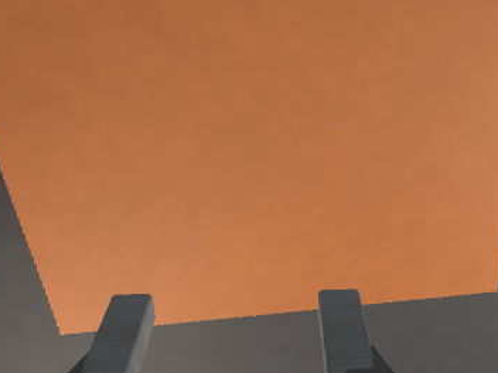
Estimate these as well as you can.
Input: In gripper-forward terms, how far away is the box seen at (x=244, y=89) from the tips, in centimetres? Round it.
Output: 11 centimetres forward.
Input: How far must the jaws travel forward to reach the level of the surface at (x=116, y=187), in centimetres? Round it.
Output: Roughly 11 centimetres.
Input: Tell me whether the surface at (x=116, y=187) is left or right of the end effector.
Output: Left, as far as I can tell.
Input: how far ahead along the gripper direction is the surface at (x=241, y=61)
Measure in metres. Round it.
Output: 0.11 metres.
